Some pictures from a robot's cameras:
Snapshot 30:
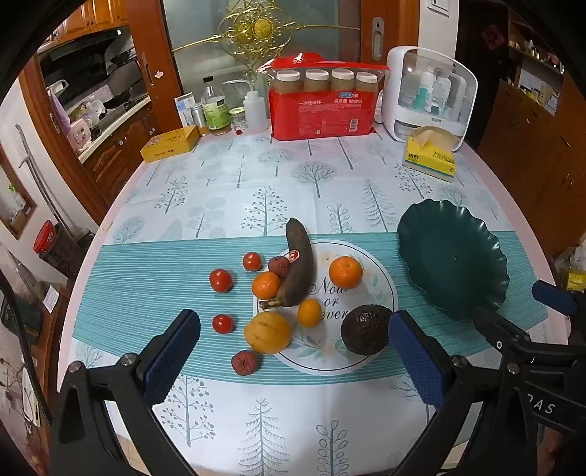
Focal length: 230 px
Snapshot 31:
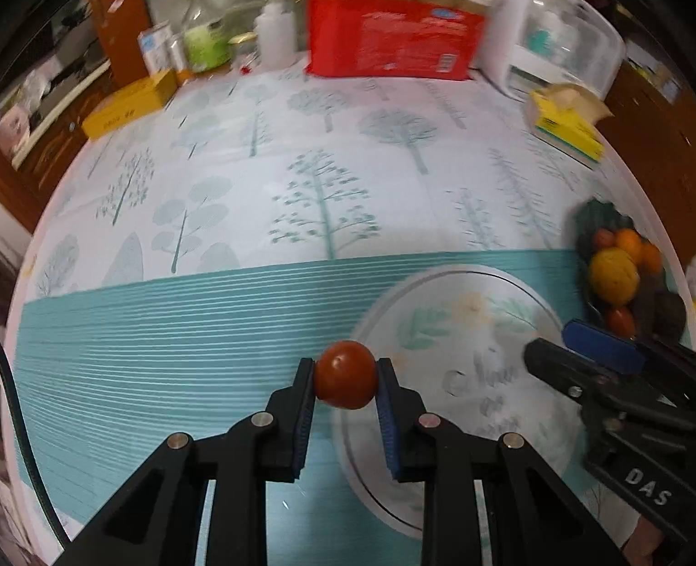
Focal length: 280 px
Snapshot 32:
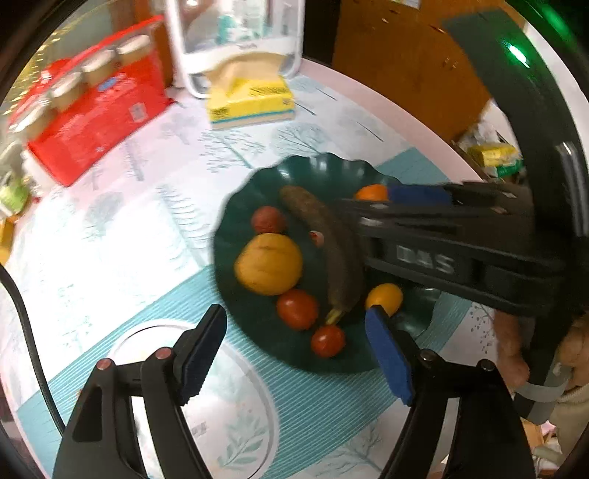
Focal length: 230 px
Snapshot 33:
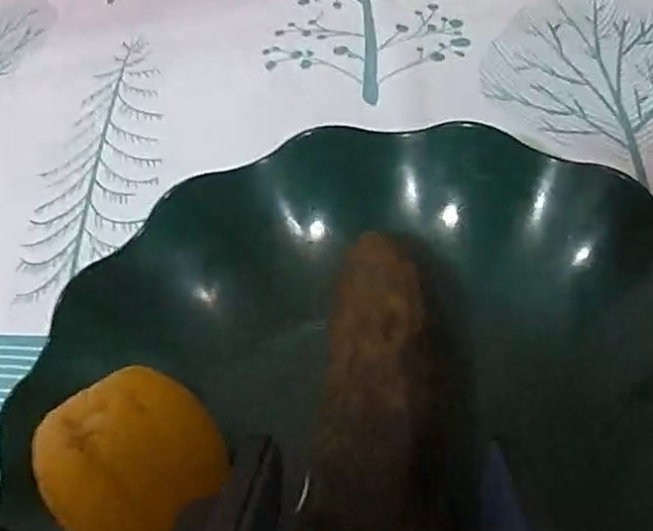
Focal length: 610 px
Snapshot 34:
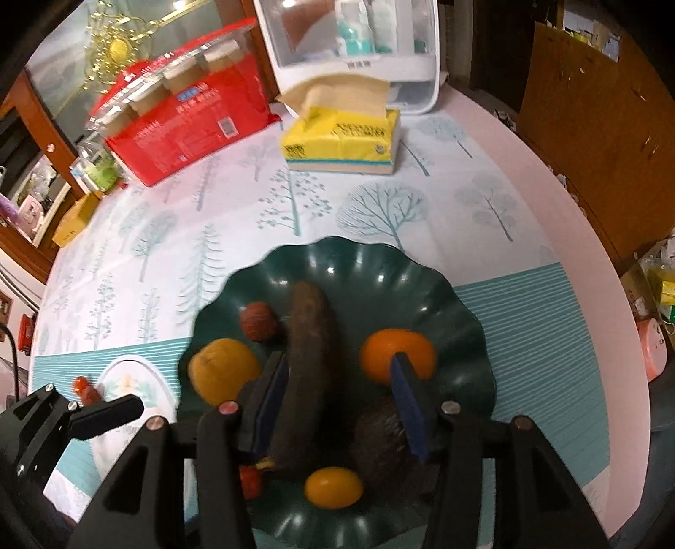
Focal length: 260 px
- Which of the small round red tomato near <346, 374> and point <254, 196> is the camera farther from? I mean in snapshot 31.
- Point <254, 196>
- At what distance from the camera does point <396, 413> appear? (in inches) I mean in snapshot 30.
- Approx. 7.8 inches
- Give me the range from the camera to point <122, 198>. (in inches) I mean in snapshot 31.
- Approx. 8.9 inches
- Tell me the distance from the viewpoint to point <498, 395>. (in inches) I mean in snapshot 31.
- Approx. 6.3 inches
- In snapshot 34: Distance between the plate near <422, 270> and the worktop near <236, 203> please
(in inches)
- Approx. 9.3 inches
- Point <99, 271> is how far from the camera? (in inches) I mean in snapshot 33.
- Approx. 7.1 inches
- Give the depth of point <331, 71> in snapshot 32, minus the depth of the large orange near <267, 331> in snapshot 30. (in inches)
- 8.3 inches
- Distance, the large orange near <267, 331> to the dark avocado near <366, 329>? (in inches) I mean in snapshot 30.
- Approx. 4.2 inches
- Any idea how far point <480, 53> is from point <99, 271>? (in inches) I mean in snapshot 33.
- Approx. 6.2 inches
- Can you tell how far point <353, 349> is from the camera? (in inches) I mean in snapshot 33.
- Approx. 5.7 inches
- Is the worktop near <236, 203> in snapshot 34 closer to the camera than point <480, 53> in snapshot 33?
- No
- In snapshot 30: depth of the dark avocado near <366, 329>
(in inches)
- Approx. 8.7 inches
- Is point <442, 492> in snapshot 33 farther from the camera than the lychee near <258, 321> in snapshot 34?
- No
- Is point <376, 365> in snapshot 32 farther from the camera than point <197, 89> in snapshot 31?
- No
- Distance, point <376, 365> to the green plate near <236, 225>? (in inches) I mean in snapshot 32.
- Approx. 7.3 inches
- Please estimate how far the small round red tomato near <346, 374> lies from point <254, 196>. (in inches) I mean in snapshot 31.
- Approx. 7.2 inches
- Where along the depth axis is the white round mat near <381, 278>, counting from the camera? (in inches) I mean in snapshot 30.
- Approx. 12.2 inches
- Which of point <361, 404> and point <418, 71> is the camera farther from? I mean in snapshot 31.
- Point <418, 71>
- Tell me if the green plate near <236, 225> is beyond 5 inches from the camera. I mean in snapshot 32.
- Yes
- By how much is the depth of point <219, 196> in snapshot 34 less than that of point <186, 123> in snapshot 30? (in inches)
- 11.8 inches
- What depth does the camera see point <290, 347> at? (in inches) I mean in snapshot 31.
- Approx. 6.7 inches
